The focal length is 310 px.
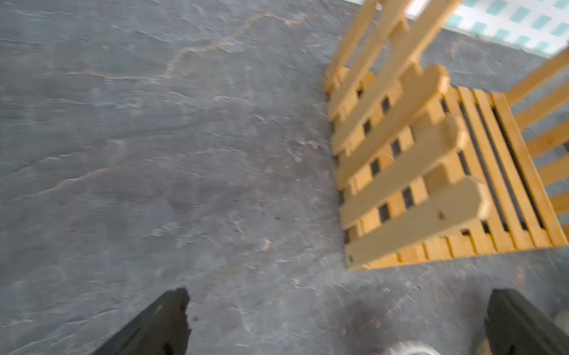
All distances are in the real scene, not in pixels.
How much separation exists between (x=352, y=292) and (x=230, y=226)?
0.119 metres

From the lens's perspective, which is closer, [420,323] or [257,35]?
[420,323]

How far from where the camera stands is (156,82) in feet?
1.030

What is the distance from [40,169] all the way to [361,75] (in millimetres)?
263

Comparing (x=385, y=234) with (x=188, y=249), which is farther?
(x=188, y=249)

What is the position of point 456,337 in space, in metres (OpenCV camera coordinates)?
(0.162, 0.140, 0.290)

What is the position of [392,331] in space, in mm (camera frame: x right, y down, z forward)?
(97, 125, 280)

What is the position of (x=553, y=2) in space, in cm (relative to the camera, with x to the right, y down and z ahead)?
(49.7, -30.1, 47.1)

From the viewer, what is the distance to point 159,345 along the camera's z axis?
0.308 ft

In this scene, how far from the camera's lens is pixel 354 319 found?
27.7 centimetres

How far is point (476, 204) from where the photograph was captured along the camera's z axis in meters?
0.143

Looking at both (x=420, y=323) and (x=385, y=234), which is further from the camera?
(x=420, y=323)

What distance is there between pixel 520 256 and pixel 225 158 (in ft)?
1.142

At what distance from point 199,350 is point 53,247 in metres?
0.121

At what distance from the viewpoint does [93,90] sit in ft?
0.977

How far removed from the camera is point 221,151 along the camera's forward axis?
11.95 inches

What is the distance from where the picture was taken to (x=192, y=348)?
0.811 feet

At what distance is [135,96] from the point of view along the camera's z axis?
304mm

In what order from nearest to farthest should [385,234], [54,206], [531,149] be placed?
1. [385,234]
2. [54,206]
3. [531,149]

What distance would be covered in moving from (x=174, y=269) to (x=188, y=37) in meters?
0.220

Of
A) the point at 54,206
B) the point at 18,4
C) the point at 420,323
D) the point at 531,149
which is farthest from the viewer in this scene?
the point at 531,149

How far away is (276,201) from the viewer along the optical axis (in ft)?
0.980

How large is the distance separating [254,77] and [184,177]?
0.126 m
